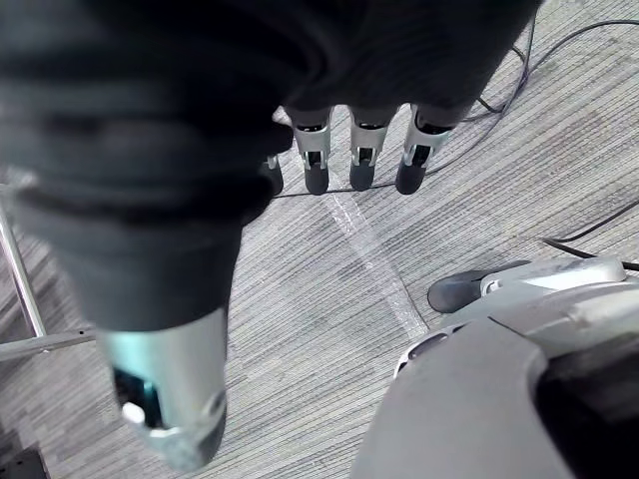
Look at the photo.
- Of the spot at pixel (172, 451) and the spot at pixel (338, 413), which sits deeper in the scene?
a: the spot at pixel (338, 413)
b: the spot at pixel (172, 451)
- a: the spot at pixel (338, 413)
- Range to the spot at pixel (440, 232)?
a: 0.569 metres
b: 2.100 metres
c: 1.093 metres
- a: 0.569 metres
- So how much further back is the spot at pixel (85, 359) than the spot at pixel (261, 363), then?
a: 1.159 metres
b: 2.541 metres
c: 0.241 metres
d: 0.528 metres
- c: 0.241 metres
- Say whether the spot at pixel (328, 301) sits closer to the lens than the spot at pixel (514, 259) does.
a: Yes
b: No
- b: No
